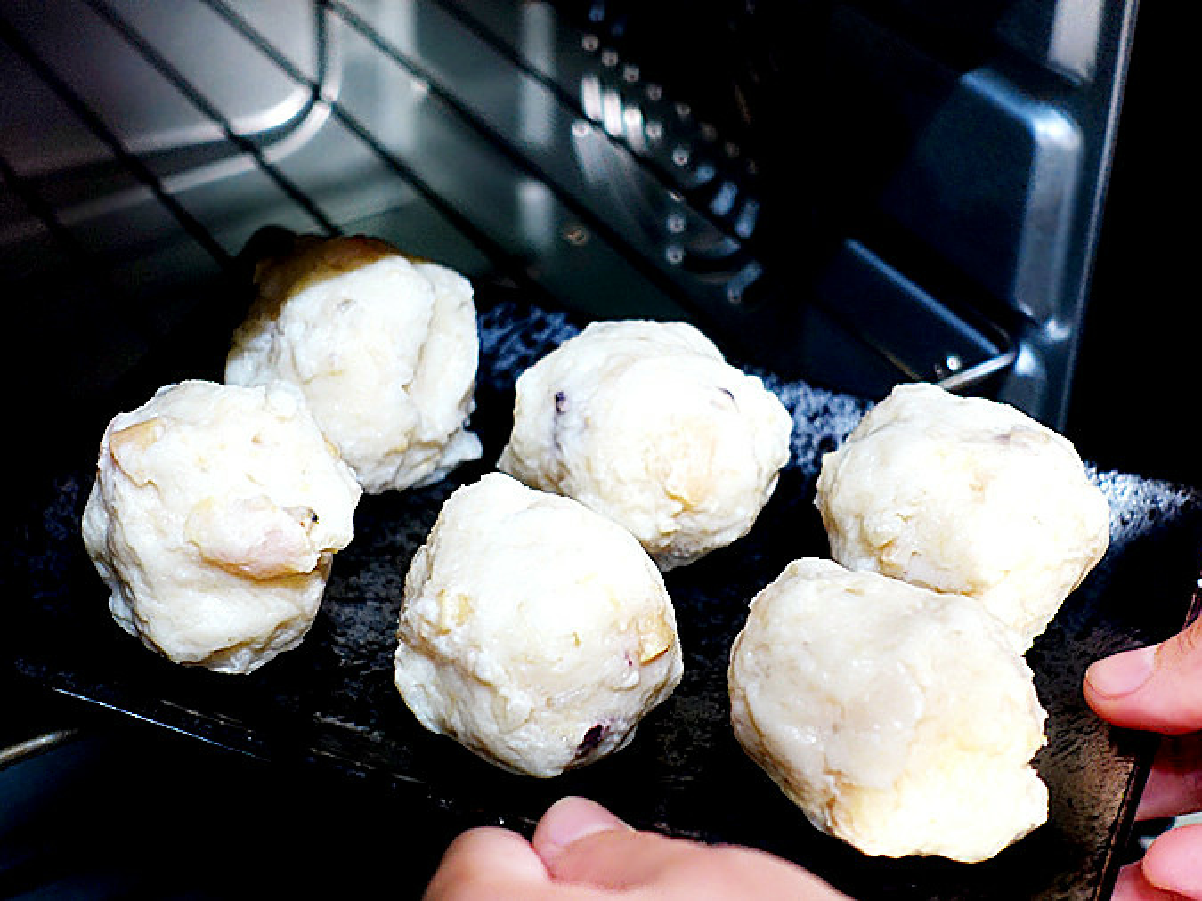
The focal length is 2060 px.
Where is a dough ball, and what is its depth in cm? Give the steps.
Position in the image: (889, 713)
Endpoints: (750, 609), (1042, 823)
Size in pixels = √((1042 - 750)² + (823 - 609)²) = 362 px
Actual size ≈ 6.3 cm
Distance from the camera = focal length × actual size / size in pixels = 2060 × 6.3 / 362 = 35.9 cm
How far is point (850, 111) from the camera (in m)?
0.456
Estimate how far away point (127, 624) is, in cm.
39.9
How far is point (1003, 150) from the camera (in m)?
0.417
